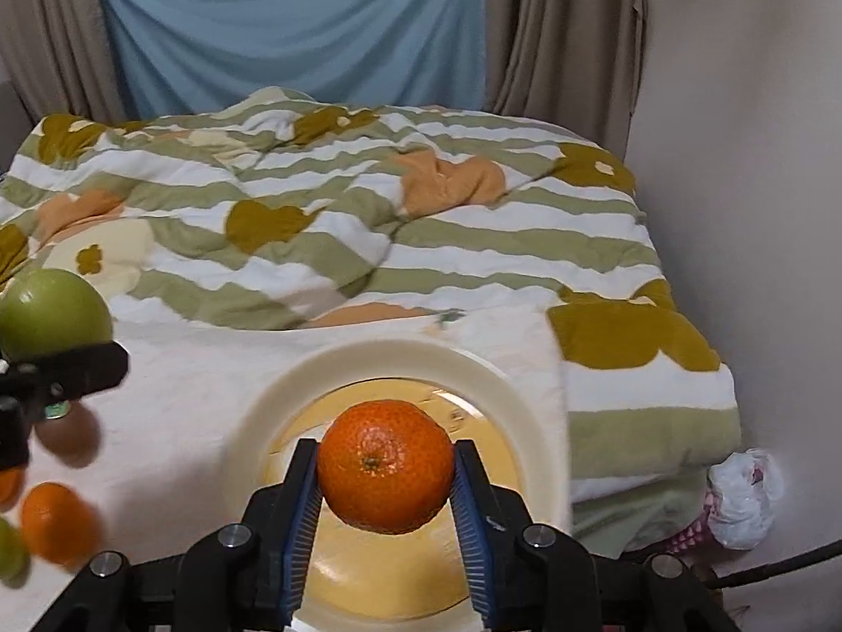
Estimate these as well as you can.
How far does the small orange mandarin at column 387, row 476 sit from the plate at column 268, row 421? (in meters) Roughly is fine. Answer in a sentence.
The distance from the plate at column 268, row 421 to the small orange mandarin at column 387, row 476 is 0.19 m.

Is the small orange mandarin at column 387, row 476 more than 0.07 m in width? (yes/no)
No

Which object has the greater depth, the small orange mandarin at column 387, row 476 or the striped flowery quilt at column 354, row 229? Answer in a sentence.
In terms of distance to the camera, between the small orange mandarin at column 387, row 476 and the striped flowery quilt at column 354, row 229 the larger belongs to the striped flowery quilt.

Depth estimate for the plate at column 268, row 421, please. (in meters) Roughly is fine. Answer in a sentence.
Relative to the camera, the plate at column 268, row 421 sits at a depth of 0.27 m.

Taking depth into account, what's the distance between the brown kiwi at column 67, row 432 and the striped flowery quilt at column 354, row 229? (in meters) Roughly is fine. Answer in a sentence.
The brown kiwi at column 67, row 432 and the striped flowery quilt at column 354, row 229 sit about 0.51 m from each other.

